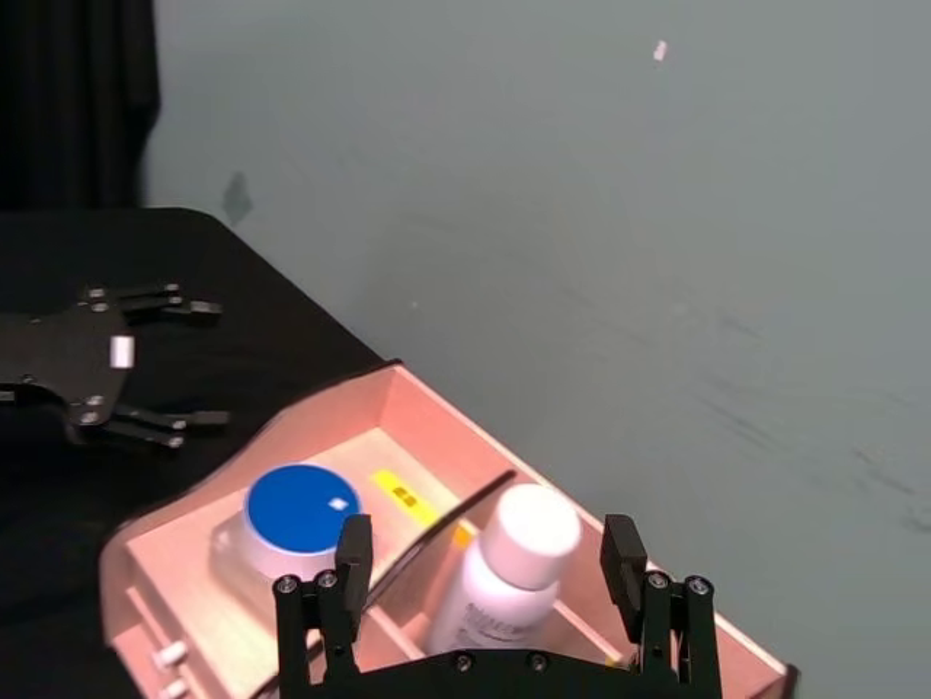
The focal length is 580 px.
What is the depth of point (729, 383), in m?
0.41
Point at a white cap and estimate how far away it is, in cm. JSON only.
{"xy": [531, 535], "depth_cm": 21.8}
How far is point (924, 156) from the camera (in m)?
0.31
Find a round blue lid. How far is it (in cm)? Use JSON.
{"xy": [298, 506], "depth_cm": 26.0}
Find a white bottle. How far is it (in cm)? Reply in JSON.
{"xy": [502, 593], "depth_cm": 22.7}
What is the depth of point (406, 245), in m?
0.58
